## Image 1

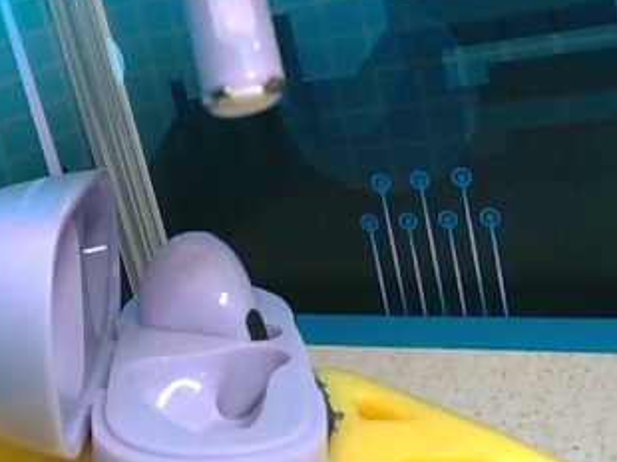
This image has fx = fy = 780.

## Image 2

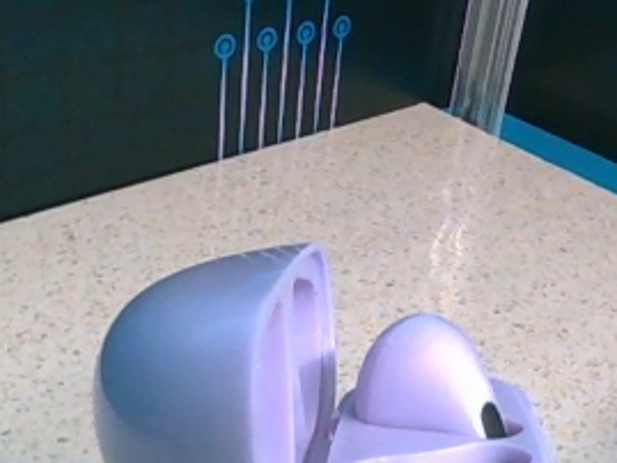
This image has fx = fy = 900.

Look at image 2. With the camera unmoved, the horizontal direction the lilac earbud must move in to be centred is left.
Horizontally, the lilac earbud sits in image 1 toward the left.
